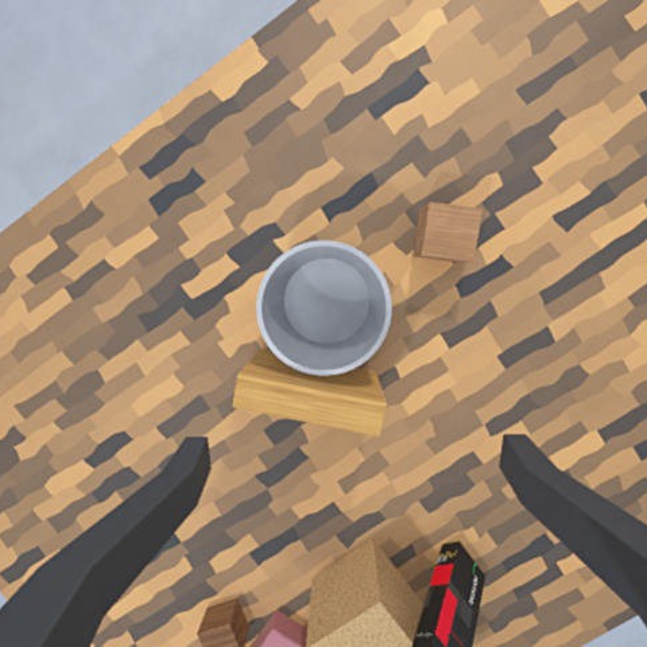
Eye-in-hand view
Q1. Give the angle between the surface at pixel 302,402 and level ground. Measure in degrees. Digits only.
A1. 0

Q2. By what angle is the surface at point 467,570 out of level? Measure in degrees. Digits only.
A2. 59

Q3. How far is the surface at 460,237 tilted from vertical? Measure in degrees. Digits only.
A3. 90

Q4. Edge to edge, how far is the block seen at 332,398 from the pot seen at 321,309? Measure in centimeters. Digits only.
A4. 0.7

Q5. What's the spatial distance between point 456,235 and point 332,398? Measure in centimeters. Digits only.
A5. 17.5

